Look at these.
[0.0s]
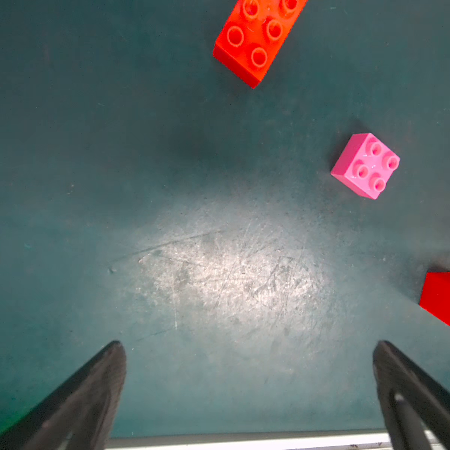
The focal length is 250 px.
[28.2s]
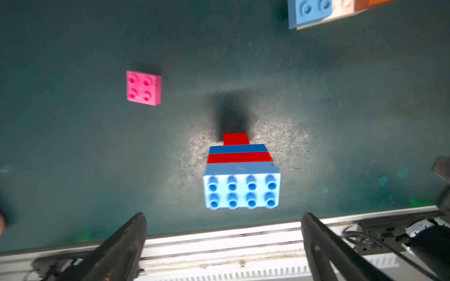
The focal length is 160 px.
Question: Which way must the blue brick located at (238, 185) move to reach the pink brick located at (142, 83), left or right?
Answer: left

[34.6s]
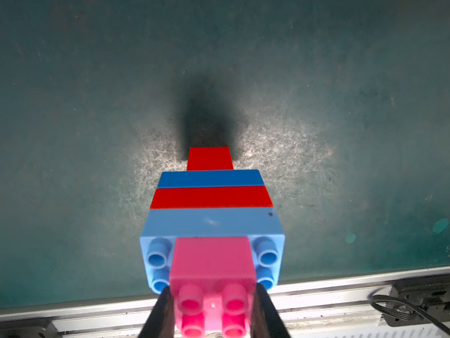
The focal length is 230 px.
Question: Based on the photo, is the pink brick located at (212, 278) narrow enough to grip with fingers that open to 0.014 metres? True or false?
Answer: false

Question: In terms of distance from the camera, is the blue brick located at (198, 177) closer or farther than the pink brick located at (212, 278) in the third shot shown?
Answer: farther

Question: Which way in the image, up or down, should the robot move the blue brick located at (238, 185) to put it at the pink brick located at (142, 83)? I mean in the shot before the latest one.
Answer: up

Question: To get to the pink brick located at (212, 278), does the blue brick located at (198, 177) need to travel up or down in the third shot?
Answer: down

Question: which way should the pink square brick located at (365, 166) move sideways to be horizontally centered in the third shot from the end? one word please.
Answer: left

